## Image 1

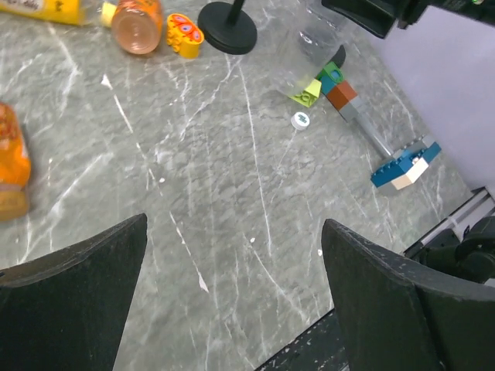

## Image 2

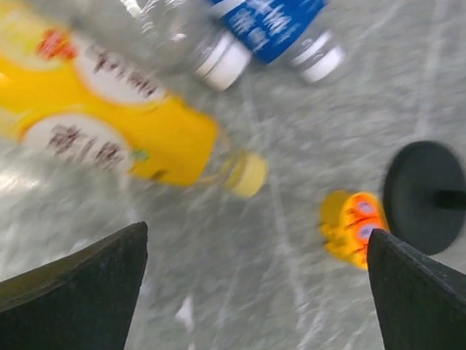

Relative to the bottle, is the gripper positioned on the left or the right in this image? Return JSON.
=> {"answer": "right"}
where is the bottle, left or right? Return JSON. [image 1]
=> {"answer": "left"}
